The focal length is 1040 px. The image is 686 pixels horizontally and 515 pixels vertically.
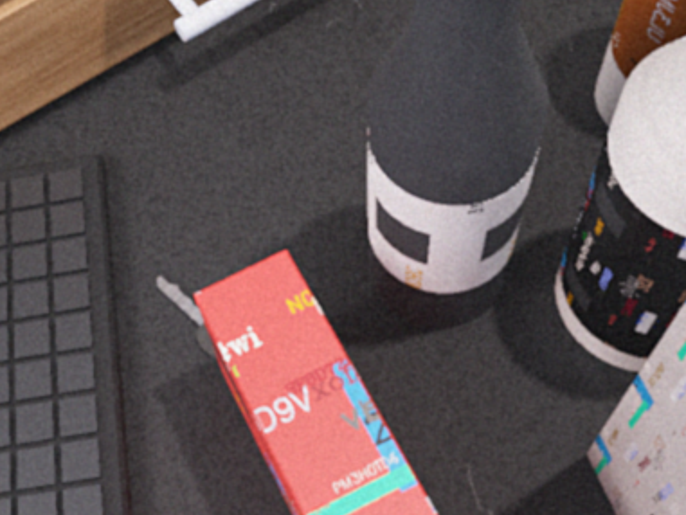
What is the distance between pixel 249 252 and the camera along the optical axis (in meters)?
0.489

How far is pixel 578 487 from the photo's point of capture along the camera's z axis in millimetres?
443

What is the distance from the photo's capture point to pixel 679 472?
356 mm

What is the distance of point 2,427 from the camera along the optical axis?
43.8 centimetres

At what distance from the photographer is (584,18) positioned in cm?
54.0

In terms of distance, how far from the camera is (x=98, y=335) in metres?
0.458

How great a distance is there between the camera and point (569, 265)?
0.443 meters
